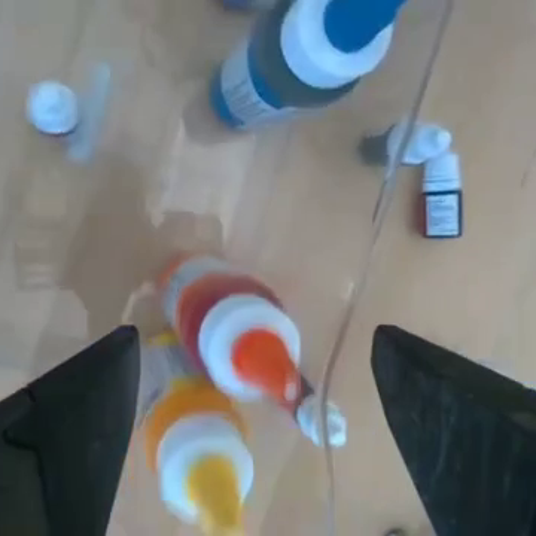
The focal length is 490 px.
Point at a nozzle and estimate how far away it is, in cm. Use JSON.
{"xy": [213, 492], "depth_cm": 13.0}
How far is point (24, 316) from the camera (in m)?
0.22
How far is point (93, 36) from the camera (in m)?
0.21
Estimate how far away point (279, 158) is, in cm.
23.2
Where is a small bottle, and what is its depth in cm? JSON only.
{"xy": [441, 215], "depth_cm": 23.4}
